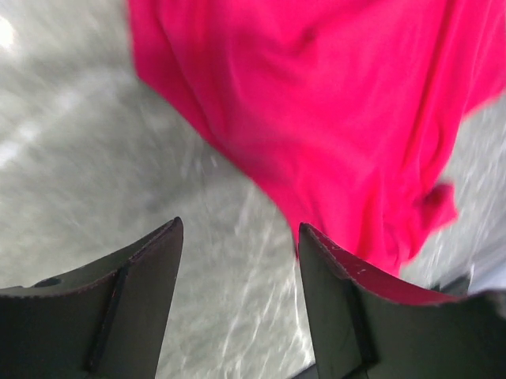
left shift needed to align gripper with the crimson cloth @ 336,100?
no

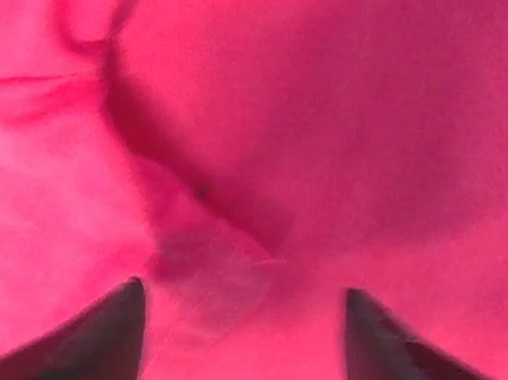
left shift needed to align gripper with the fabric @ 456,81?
no

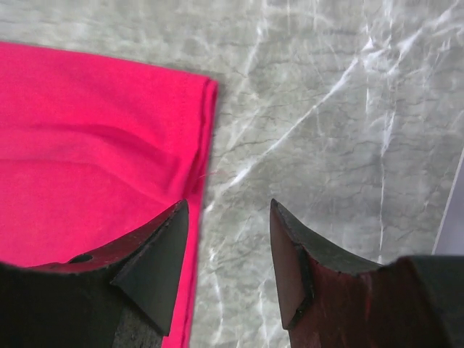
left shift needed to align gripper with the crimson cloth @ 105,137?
yes

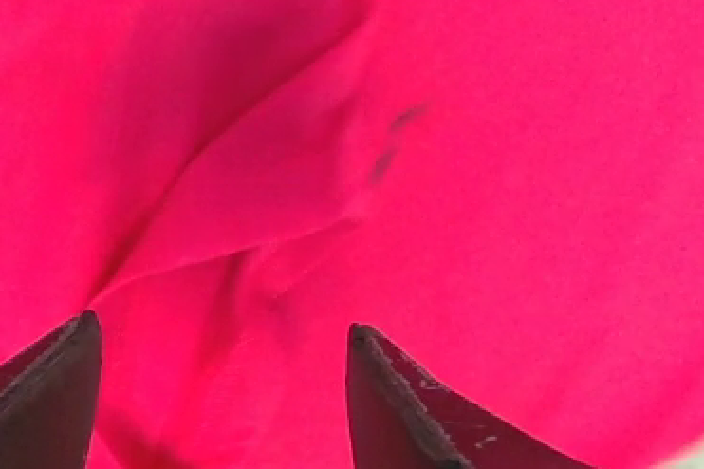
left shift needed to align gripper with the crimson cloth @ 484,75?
no

